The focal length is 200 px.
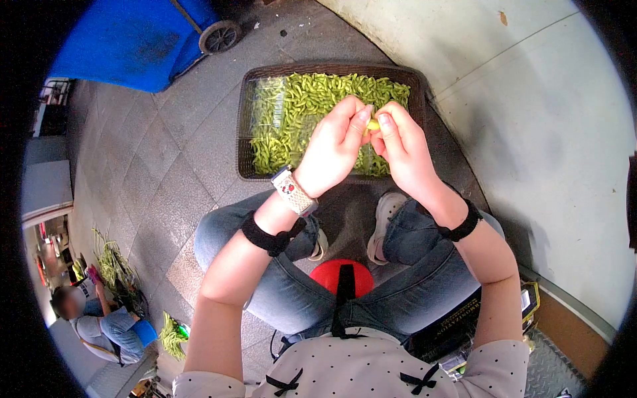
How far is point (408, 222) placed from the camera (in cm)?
55.9

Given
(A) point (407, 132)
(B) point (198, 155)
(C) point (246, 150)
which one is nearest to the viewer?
(A) point (407, 132)

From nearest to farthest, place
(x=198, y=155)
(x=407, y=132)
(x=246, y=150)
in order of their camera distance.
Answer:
(x=407, y=132), (x=246, y=150), (x=198, y=155)

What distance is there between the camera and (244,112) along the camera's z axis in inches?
23.57

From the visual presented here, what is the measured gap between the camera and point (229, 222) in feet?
0.896

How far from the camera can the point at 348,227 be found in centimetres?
74.0

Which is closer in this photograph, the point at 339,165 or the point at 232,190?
the point at 339,165

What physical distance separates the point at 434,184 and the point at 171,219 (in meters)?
1.069

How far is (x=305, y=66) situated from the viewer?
0.573 m

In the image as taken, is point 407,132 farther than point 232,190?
No

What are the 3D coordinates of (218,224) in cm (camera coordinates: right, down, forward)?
(-17.2, 3.1, 26.9)

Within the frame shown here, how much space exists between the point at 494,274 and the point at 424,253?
0.587ft

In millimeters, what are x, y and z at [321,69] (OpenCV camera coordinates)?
(-39, -451, 580)

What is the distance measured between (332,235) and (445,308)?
480 mm

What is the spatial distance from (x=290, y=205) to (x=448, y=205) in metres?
0.183

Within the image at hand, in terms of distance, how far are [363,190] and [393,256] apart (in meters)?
0.261

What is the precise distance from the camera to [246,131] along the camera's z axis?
0.627 meters

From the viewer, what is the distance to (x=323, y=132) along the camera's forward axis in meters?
0.189

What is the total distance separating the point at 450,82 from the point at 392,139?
531 millimetres

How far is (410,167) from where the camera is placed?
20.0cm

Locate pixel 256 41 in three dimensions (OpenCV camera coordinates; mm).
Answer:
(-337, -707, 628)

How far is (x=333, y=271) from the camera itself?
717 millimetres
